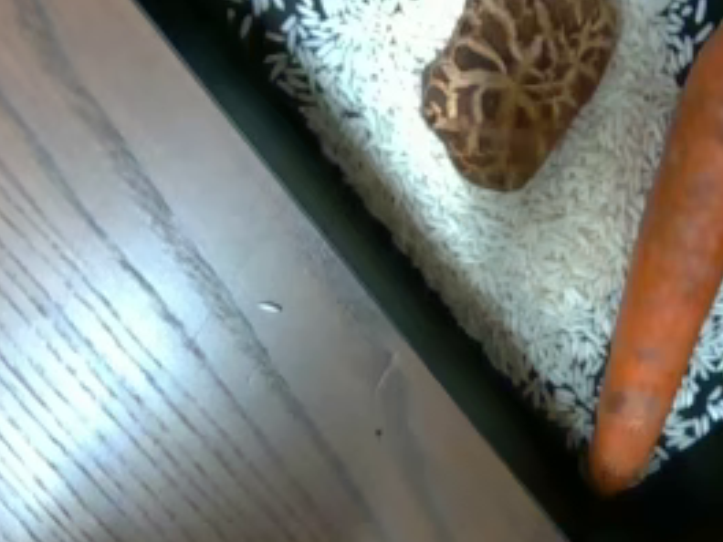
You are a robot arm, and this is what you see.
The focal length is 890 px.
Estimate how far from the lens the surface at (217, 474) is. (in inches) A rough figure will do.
11 inches
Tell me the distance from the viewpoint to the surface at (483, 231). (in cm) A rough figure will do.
25 centimetres
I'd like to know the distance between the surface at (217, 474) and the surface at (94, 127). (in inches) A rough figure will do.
4 inches
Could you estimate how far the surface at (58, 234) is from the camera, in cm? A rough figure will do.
26 centimetres
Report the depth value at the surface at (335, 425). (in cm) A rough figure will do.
27 centimetres
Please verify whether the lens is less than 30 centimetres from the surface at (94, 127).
Yes
